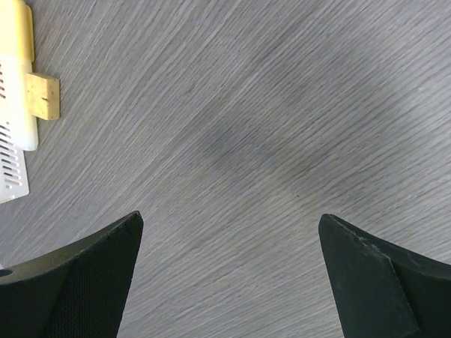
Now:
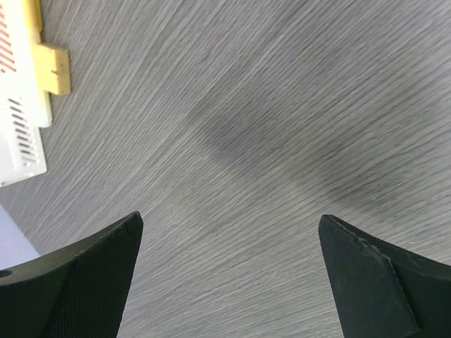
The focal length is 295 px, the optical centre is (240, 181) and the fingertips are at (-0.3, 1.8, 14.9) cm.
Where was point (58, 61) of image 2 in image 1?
[49, 90]
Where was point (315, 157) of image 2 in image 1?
[287, 177]
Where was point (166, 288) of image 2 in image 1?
[149, 307]
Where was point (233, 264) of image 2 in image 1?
[215, 278]
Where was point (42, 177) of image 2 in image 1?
[23, 199]
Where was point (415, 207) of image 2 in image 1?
[373, 217]
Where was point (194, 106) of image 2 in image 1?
[179, 132]
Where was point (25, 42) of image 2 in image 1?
[16, 71]
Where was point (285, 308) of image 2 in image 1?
[264, 318]
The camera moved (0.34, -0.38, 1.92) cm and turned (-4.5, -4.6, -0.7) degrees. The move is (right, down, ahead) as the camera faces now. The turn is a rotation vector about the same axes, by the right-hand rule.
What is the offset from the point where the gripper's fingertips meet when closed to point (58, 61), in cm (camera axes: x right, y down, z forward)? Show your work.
Match in image 1: (49, 90)
Lens distortion: small
Without the rotation = (49, 90) rotated by (4.5, 4.6, 0.7) degrees = (78, 67)
Shift in x = 78 - 58 = 20 px
Pixels from centre = 78 - 240 = -162 px
Depth = (focal length * move right - pixels from centre * move ahead) / shift = (295 * 0.34 - (-162) * 1.92) / 20 = (100.3 - (-311.04)) / 20 = 411.34 / 20 = 20.6 cm
Right of the camera ~ -12.9 cm
Down from the camera ~ -8.5 cm
From the fingertips = (right, down, depth) - fingertips = (-12.9, -8.5, 20.6) - (-0.3, 1.8, 14.9) = (-12.6, -10.3, 5.7) cm
Is that point where the fingertips would close? no
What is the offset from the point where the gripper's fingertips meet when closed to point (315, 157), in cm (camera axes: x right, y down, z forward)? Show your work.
Match in image 1: (287, 177)
Lens distortion: small
Without the rotation = (287, 177) rotated by (4.5, 4.6, 0.7) degrees = (312, 154)
Shift in x = 312 - 315 = -3 px, too small to triangulate
Depth ~ 16.0 cm
Right of the camera = (x - centre x) * depth / focal length = (315 - 240) * 16.0 / 295 = 4.1 cm
Down from the camera = (y - centre y) * depth / focal length = (157 - 181) * 16.0 / 295 = -1.3 cm
From the fingertips = (right, down, depth) - fingertips = (4.1, -1.3, 16.0) - (-0.3, 1.8, 14.9) = (4.4, -3.1, 1.1) cm
Is that point where the fingertips would close? no
